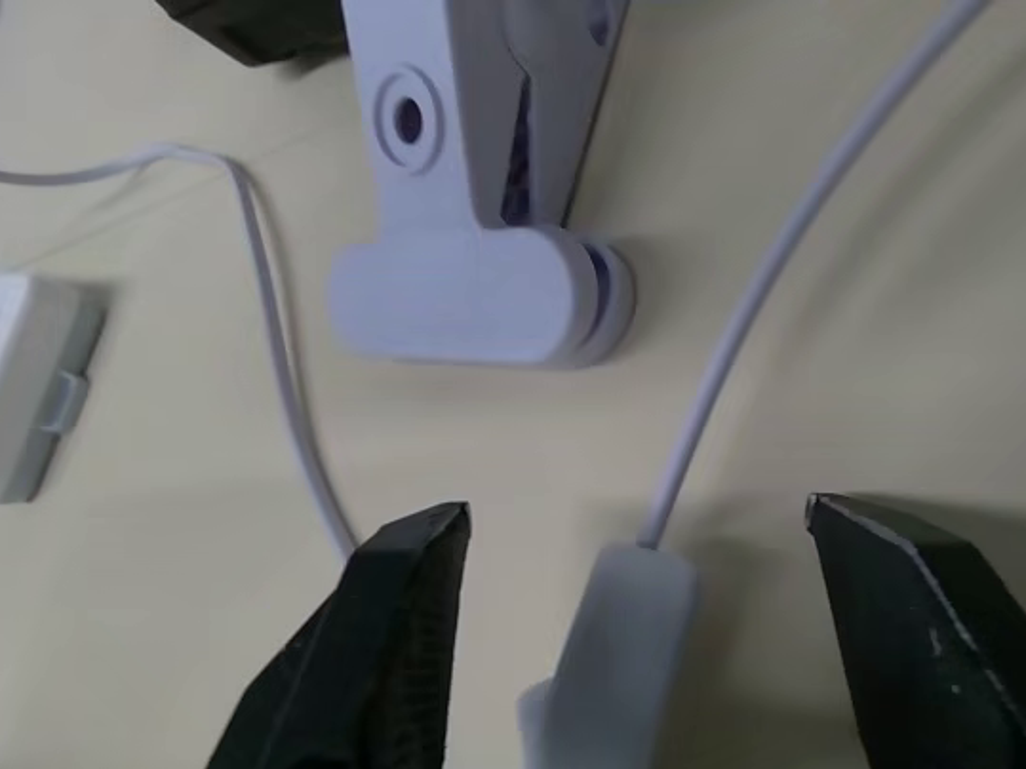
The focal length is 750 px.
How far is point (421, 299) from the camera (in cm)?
15.4
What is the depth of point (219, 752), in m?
0.063
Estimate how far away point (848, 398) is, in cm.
11.0
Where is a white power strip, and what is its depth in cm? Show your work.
Position in the image: (31, 328)
Endpoints: (34, 278), (34, 495)
Size in pixels = 495 - 278 = 217 px
True size ≈ 8.1 cm
Distance = focal length · true size / size in pixels = 750 · 8.1 / 217 = 28.0 cm
